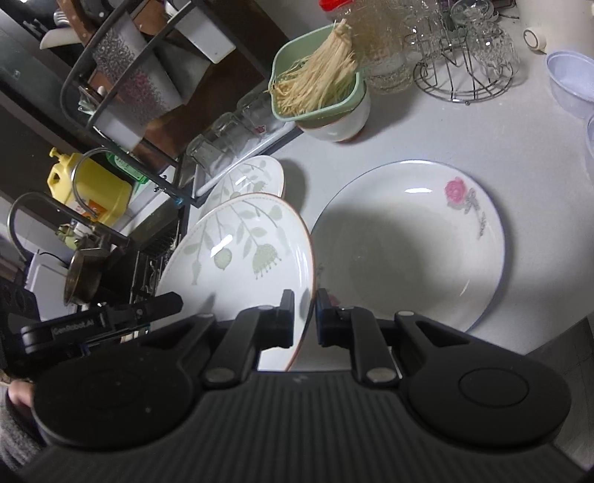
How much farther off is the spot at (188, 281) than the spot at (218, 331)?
That's about 142 mm.

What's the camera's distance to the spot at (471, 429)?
It's roughly 33 mm from the lens.

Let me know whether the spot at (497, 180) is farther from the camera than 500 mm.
No

